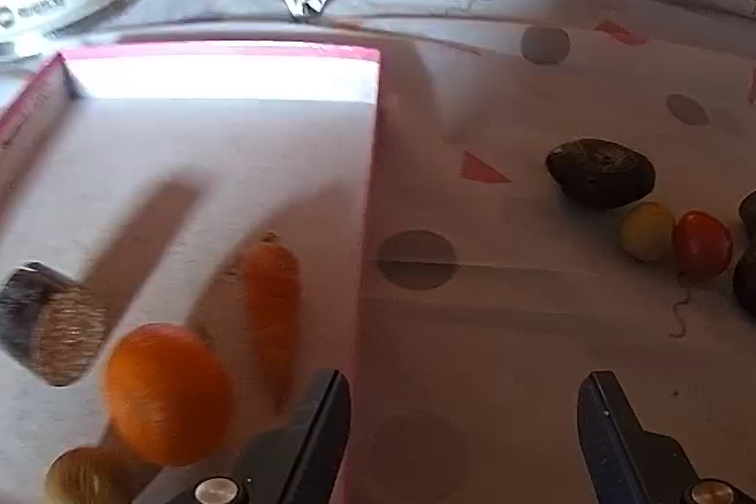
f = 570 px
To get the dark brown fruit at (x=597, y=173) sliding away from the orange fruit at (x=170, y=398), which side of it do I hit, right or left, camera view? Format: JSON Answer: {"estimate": "left"}
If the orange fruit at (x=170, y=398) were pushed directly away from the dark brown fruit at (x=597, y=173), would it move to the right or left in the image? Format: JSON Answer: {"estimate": "left"}
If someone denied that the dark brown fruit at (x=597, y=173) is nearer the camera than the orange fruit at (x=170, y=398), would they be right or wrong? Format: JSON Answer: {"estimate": "right"}
